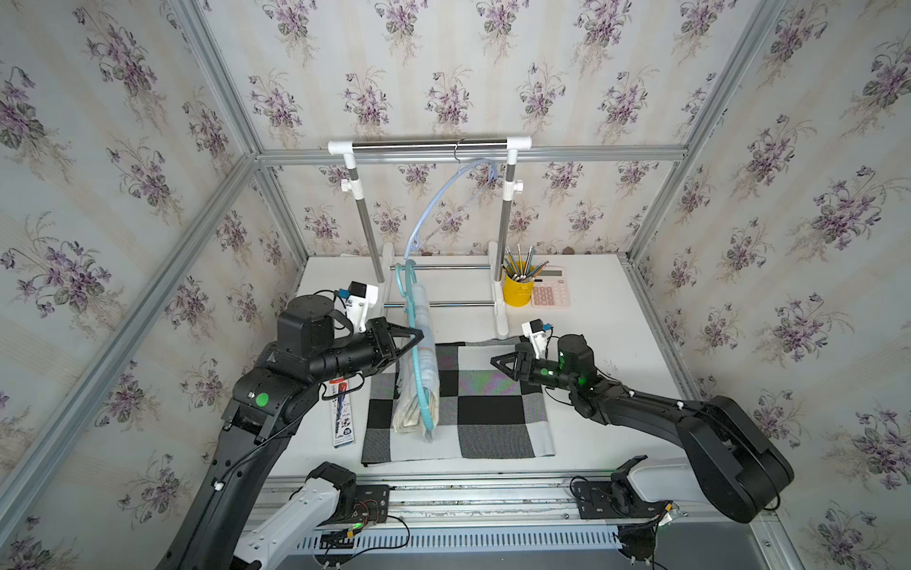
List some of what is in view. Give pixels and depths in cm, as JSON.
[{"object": "pencils in cup", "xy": [518, 270], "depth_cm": 106.5}, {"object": "yellow pencil cup", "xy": [515, 293], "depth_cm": 103.7}]
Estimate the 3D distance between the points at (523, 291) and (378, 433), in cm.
54.7
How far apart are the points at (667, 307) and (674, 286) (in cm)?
7.4
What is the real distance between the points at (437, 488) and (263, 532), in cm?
37.6
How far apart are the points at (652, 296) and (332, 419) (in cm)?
106.4
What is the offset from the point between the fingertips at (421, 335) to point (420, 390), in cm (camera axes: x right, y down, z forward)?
0.1, 8.6, -3.1
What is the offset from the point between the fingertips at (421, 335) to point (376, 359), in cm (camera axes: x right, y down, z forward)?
-5.9, 2.5, -8.2
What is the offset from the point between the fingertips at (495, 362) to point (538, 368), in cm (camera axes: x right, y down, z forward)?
8.7, -0.4, -7.6
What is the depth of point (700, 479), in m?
0.461
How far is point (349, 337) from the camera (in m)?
0.513
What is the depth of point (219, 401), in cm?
83.2
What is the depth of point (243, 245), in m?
0.939
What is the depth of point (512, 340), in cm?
100.4
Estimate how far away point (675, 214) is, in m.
1.064
